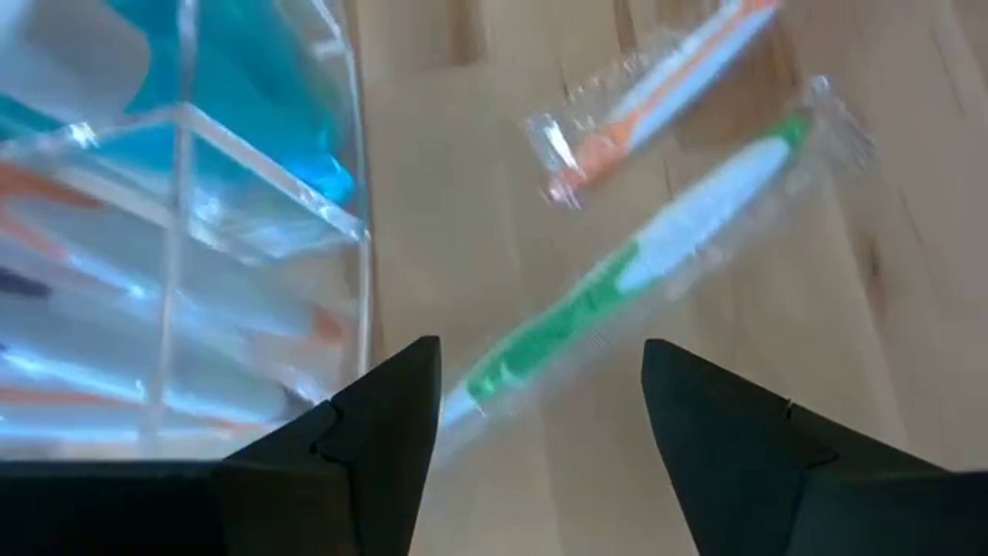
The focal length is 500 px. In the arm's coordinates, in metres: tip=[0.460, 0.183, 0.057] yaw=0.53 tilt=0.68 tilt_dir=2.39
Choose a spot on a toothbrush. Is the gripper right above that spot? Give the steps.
Toothbrush: at (687, 224)
Where the gripper would land: (559, 383)
Offset right in the picture ≈ 0.039 m
Offset up in the picture ≈ 0.042 m
Picture right, in the arm's axes = (cos(yaw), sin(yaw)) = (cos(0.53), sin(0.53)) = (0.863, 0.506)
Picture up, in the arm's axes = (-sin(yaw), cos(yaw)) = (-0.506, 0.863)
Move = offset right × picture right + offset up × picture up = 0.039 × (0.863, 0.506) + 0.042 × (-0.506, 0.863) = (0.012, 0.056) m
Target = tip + move = (0.460, 0.183) + (0.012, 0.056) = (0.472, 0.239) m
Length of the move = √(0.012² + 0.056²) = 0.057 m
Lined up (within 0.02 m)? 0.057 ≥ 0.02, so no
